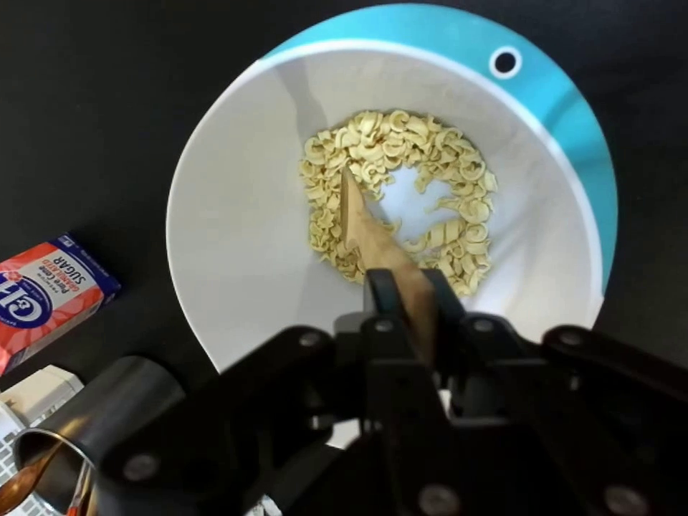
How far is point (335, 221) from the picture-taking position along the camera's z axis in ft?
1.57

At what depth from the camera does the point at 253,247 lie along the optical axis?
0.45 m

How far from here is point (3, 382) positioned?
2.722ft

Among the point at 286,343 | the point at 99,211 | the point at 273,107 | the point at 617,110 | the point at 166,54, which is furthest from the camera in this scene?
the point at 99,211

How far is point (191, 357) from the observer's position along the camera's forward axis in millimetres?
664

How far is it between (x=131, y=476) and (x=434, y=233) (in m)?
0.40

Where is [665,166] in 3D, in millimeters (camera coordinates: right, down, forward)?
(236, -67, 402)

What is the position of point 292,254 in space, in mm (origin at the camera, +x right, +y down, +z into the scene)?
(-48, -3, 483)

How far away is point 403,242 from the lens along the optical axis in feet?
1.59

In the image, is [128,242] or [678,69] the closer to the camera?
[678,69]

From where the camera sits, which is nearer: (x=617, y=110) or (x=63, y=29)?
(x=617, y=110)

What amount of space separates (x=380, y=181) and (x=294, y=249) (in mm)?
99

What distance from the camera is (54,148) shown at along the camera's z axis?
1.965 ft

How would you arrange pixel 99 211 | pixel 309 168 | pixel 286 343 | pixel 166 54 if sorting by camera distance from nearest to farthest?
pixel 286 343, pixel 309 168, pixel 166 54, pixel 99 211

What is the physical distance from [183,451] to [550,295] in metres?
0.33

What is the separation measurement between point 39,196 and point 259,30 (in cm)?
37.6

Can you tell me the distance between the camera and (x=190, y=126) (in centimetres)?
52.7

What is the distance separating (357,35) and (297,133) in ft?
0.48

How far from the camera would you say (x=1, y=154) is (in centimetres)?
63.2

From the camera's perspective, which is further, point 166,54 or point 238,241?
point 166,54

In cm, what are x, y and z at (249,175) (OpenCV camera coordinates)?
(-7.6, -6.6, 41.8)

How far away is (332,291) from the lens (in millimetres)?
501

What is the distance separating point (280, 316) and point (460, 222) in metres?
0.18
